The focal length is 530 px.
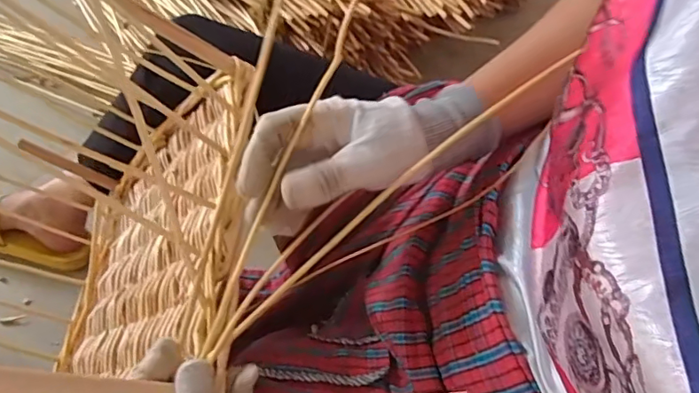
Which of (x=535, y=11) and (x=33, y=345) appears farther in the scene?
(x=535, y=11)

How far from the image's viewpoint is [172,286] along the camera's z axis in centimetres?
45.1

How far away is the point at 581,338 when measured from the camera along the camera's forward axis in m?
0.232

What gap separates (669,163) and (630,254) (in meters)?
0.036

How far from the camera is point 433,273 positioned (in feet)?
1.360

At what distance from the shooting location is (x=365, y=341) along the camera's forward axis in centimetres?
43.6

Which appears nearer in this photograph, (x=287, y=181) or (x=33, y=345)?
(x=287, y=181)

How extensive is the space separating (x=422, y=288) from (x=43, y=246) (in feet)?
2.087

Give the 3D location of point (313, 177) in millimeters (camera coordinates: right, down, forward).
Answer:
(-24, -12, 342)

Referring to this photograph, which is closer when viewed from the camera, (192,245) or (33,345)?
(192,245)

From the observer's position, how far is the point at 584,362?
0.763ft

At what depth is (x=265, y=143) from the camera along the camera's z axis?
1.123 ft

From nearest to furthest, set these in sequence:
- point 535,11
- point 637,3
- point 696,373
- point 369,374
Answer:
point 696,373, point 637,3, point 369,374, point 535,11

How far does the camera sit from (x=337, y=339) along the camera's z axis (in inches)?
17.49

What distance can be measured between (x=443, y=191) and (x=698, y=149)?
25.6 cm

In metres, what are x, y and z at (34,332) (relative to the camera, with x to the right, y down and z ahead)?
(-0.466, 0.200, 0.741)

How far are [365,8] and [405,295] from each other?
0.604 m

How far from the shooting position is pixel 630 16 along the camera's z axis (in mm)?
245

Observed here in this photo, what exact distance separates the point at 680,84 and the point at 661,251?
61 millimetres

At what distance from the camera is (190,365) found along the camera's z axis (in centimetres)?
33.1

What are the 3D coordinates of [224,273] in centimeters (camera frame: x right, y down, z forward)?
(-9.6, 6.0, 40.2)

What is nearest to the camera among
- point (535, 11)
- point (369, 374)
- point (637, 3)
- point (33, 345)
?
point (637, 3)

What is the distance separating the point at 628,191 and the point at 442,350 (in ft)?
0.672
